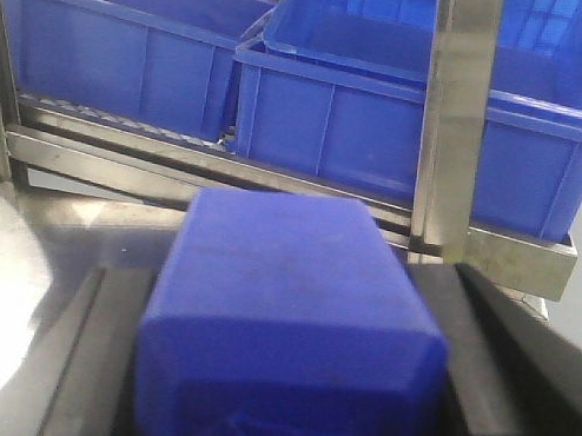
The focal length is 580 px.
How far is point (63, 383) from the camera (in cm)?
7.7
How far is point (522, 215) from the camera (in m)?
0.712
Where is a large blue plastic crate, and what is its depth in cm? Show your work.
Position in the image: (289, 336)
Edge pixels: (143, 319), (432, 319)
Span in the image = 432 - 143 = 289 px
Actual span ≈ 3.8 cm
Distance from the camera = focal length · actual span / span in the image = 580 · 3.8 / 289 = 7.6 cm
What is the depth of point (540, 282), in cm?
70.5
